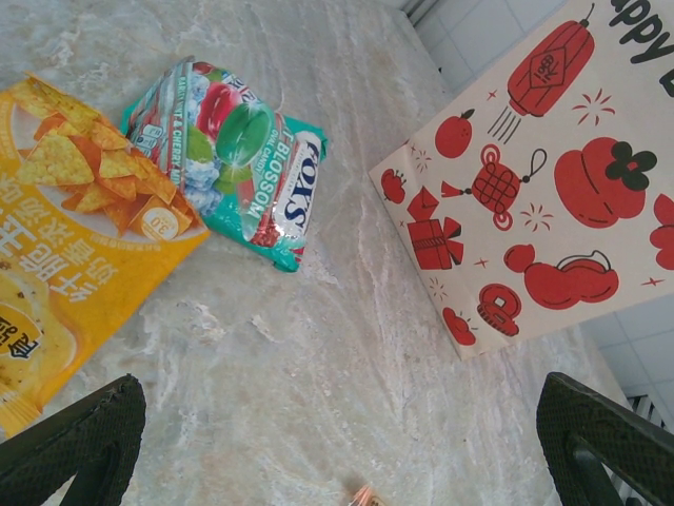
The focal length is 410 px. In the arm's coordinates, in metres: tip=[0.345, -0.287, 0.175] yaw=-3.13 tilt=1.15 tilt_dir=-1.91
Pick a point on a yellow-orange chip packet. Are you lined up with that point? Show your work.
Yellow-orange chip packet: pixel (97, 226)
Going straight down, the gripper lands at: (143, 456)
Error right in the picture ≈ -0.055 m
Error up in the picture ≈ 0.109 m
Picture right, in the arm's axes = (cos(yaw), sin(yaw)) = (cos(-3.13), sin(-3.13)) = (-1.000, -0.012)
Picture up, in the arm's axes = (-sin(yaw), cos(yaw)) = (0.012, -1.000)
Move = error right * picture right + error up * picture up = -0.055 * (-1.000, -0.012) + 0.109 * (0.012, -1.000) = (0.056, -0.108) m
Target = tip + move = (0.345, -0.287) + (0.056, -0.108) = (0.401, -0.395) m
Length of the move = sqrt(0.056^2 + (-0.108)^2) = 0.122 m
Lined up (within 0.02 m)? 0.122 >= 0.02, so no
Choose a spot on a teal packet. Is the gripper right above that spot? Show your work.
Teal packet: pixel (244, 160)
Going straight down, the gripper lands at: (143, 456)
Error right in the picture ≈ 0.016 m
Error up in the picture ≈ 0.185 m
Picture right, in the arm's axes = (cos(yaw), sin(yaw)) = (cos(-3.13), sin(-3.13)) = (-1.000, -0.012)
Picture up, in the arm's axes = (-sin(yaw), cos(yaw)) = (0.012, -1.000)
Move = error right * picture right + error up * picture up = 0.016 * (-1.000, -0.012) + 0.185 * (0.012, -1.000) = (-0.014, -0.185) m
Target = tip + move = (0.345, -0.287) + (-0.014, -0.185) = (0.331, -0.472) m
Length of the move = sqrt((-0.014)^2 + (-0.185)^2) = 0.186 m
Lined up (within 0.02 m)? 0.186 >= 0.02, so no
